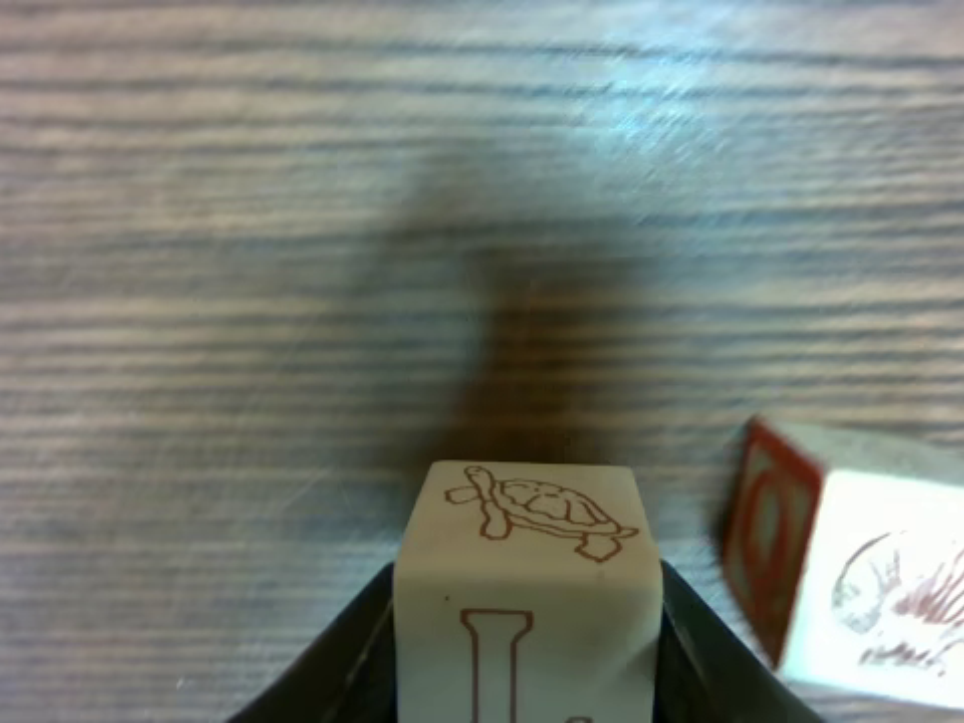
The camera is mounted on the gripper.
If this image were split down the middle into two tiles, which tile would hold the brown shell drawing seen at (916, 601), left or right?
right

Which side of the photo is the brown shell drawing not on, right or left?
left

